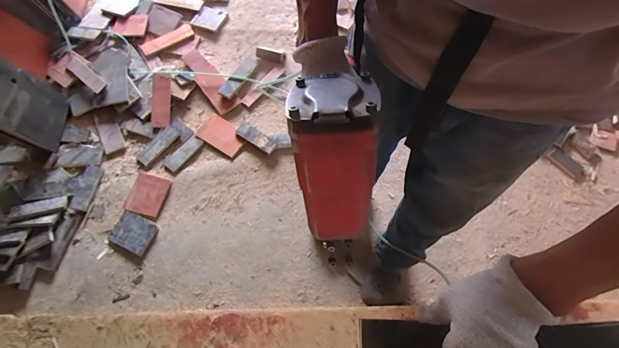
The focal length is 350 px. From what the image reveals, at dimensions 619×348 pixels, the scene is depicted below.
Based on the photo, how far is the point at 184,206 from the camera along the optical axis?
134.4 centimetres

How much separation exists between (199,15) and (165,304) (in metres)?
1.42

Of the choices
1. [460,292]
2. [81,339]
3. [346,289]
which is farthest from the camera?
[346,289]

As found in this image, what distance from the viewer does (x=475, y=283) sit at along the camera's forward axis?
0.36 m

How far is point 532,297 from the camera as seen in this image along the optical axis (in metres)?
0.32

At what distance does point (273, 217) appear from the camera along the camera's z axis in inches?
51.56

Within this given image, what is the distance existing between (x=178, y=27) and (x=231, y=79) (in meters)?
0.47

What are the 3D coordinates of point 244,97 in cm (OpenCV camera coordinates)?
(-29.2, -34.4, 156.9)

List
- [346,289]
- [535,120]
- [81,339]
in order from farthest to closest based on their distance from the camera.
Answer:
[346,289]
[81,339]
[535,120]

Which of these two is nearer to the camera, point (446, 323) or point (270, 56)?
point (446, 323)

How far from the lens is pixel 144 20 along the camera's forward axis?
1.80 m

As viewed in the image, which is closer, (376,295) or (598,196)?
(376,295)

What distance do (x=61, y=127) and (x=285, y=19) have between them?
3.852 feet

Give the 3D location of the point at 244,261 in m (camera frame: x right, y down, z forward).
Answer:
(-0.231, 0.310, 1.228)

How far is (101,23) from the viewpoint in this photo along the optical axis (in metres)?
1.71

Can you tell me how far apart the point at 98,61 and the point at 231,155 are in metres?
0.77

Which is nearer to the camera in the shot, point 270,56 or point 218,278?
point 218,278

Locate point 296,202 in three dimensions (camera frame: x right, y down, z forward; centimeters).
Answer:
(-5.1, 10.8, 133.2)

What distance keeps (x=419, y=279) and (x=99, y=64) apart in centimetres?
163.0

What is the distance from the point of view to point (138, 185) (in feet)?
4.40

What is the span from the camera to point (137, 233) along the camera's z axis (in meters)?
1.28

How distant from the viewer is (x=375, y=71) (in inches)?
20.32

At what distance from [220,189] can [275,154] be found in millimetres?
259
